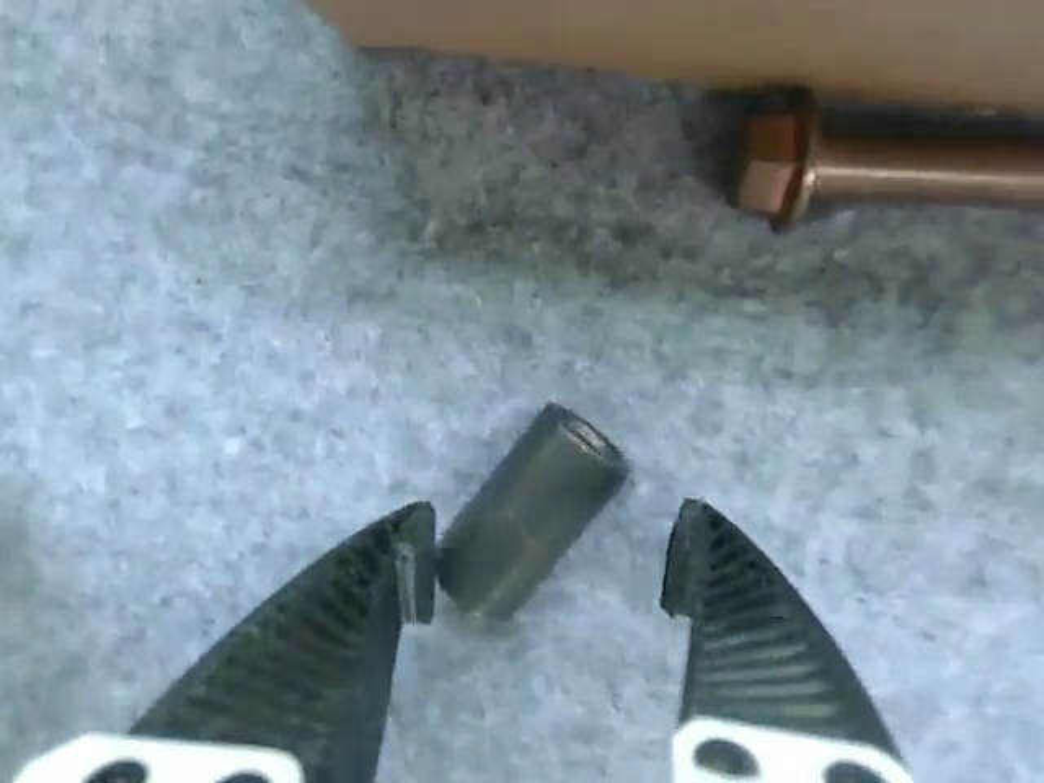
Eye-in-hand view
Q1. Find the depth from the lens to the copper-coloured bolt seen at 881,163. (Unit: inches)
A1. Approx. 4.6 inches.

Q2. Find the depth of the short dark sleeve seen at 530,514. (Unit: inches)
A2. Approx. 5.0 inches.

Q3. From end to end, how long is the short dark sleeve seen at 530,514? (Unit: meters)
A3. Approx. 0.040 meters.

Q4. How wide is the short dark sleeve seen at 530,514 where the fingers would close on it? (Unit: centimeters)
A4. Approx. 1.9 centimeters.

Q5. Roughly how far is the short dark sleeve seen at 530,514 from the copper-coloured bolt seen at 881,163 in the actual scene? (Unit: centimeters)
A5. Approx. 8.0 centimeters.

